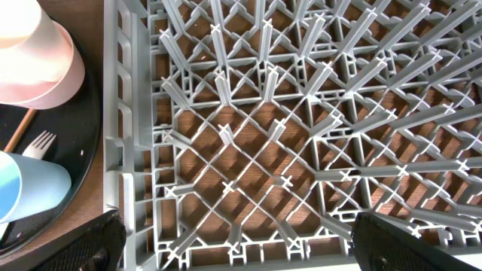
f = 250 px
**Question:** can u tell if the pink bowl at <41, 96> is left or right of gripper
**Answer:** Going by the photo, left.

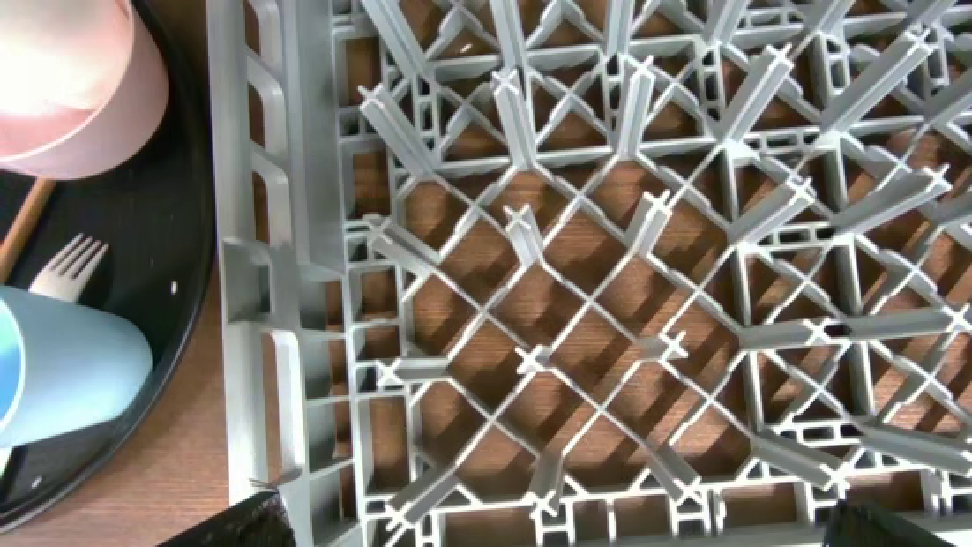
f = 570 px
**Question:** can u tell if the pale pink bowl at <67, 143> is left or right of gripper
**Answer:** Going by the photo, left.

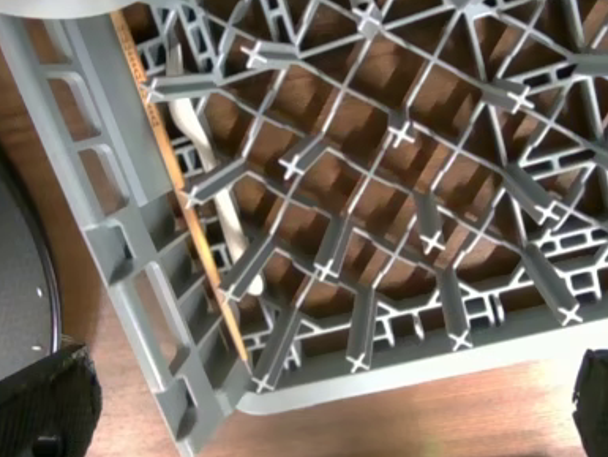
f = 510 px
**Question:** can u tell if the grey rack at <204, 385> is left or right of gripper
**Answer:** Going by the photo, left.

